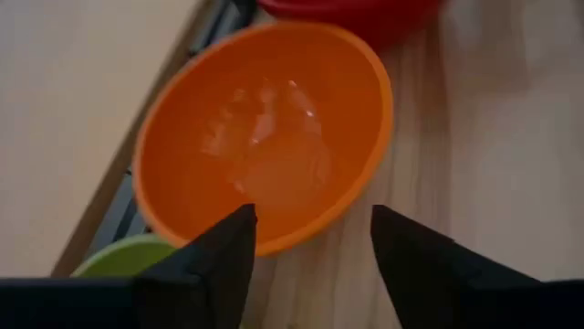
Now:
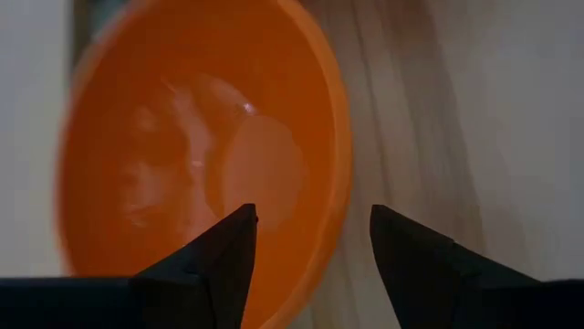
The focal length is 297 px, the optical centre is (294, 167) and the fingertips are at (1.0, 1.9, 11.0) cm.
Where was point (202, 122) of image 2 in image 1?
[274, 115]
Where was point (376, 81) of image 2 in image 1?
[399, 147]
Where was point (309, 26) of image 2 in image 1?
[381, 73]
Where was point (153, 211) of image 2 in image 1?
[216, 159]
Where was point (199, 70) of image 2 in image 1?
[289, 78]
